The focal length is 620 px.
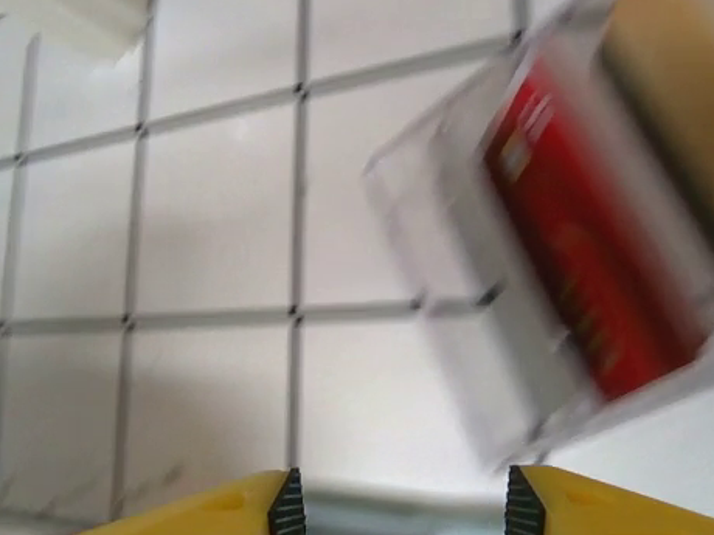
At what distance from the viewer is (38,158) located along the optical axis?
0.36 meters

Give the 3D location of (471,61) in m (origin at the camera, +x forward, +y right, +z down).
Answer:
(0.238, 0.045, -0.081)

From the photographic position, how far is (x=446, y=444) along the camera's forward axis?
0.720 feet

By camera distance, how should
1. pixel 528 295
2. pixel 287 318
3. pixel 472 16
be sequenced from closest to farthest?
pixel 528 295 < pixel 472 16 < pixel 287 318

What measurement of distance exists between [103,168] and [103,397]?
12.1 cm

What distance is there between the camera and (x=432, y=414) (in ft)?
0.73

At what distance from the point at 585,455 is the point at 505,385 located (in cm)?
3.5

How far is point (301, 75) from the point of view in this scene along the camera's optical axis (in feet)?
0.91

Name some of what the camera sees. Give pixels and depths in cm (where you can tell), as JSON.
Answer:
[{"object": "red card", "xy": [578, 253], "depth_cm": 16.3}, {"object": "clear plastic box", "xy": [438, 222]}]

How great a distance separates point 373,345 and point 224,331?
0.07 m

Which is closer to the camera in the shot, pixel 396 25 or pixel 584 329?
pixel 584 329

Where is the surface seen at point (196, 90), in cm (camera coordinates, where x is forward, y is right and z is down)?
(30.9, -7.9, -8.8)

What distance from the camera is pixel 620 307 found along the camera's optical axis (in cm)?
15.5

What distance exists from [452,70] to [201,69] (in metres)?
0.14

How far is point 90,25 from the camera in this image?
31.4 cm

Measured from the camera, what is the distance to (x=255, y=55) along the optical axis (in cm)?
29.3

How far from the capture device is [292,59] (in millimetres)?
281

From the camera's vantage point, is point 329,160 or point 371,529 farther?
point 329,160
